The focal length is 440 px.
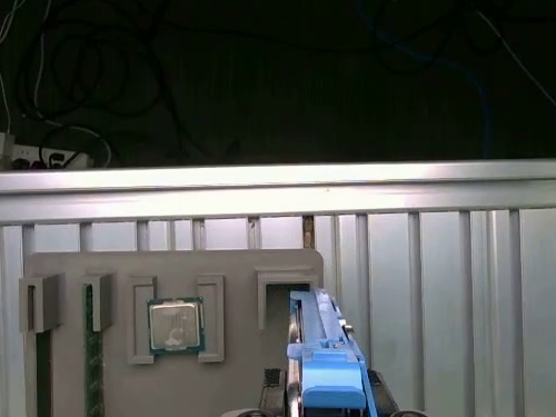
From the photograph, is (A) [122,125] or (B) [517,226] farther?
(A) [122,125]

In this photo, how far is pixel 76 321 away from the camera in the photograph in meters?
0.303

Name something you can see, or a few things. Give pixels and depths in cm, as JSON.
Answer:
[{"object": "green memory stick", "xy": [91, 358], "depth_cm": 28.9}, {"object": "processor chip", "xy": [176, 327], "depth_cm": 29.6}, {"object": "disk", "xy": [325, 373], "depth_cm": 12.5}, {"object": "grey fixture plate", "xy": [239, 375], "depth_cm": 30.7}]

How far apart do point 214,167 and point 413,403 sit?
9.01 inches

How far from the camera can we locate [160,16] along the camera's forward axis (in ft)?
3.766

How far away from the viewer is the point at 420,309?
0.323 m

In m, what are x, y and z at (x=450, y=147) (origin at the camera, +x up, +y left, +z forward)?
(0.167, -0.472, 1.180)

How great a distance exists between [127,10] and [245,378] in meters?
1.108

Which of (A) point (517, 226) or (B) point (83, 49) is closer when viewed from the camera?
(A) point (517, 226)

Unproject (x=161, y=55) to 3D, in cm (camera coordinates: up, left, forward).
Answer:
(39.4, 29.8, 114.7)

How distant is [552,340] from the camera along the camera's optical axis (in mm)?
327

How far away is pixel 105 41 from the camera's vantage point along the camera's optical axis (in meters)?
1.143

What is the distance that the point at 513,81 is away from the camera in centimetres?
119.0

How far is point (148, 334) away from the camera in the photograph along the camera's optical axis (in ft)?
0.974

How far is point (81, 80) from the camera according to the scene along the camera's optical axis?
3.741 feet

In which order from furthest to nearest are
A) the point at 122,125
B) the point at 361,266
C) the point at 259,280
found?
the point at 122,125 > the point at 361,266 > the point at 259,280

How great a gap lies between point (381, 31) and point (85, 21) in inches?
30.34

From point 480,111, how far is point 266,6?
0.644 meters
